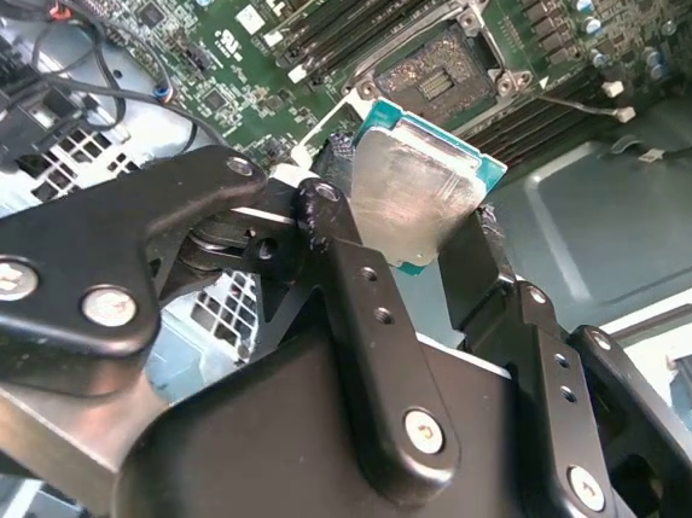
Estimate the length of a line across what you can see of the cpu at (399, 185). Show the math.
Real size ≈ 3.9 cm
Edge pixels: (353, 159), (461, 221)
Size in pixels = sqrt((461 - 353)^2 + (221 - 159)^2) = 125 px
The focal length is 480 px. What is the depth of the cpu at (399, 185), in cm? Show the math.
Distance = focal length * real size / size in pixels = 480 * 3.9 / 125 = 15.0 cm
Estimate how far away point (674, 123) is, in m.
0.28
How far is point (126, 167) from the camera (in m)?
0.33
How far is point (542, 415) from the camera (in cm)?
7.7
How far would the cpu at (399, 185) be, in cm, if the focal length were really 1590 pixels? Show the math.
Distance = focal length * real size / size in pixels = 1590 * 3.9 / 125 = 49.6 cm
